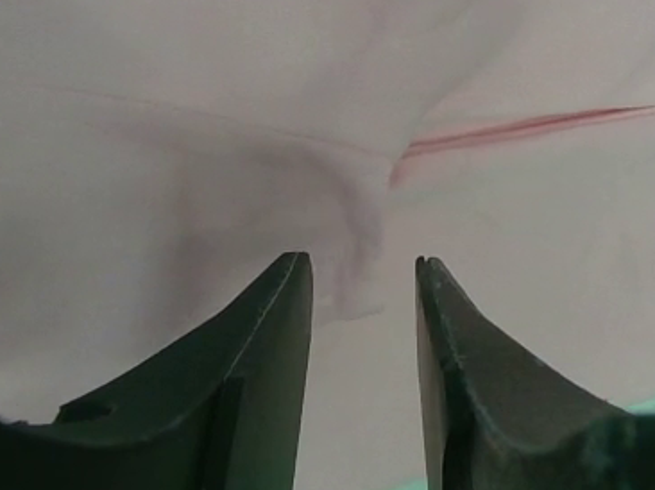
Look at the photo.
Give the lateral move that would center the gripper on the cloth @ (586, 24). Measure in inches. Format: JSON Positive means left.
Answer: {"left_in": -2.7}
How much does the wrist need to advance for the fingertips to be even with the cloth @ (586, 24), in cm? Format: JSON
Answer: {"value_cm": 9.6}
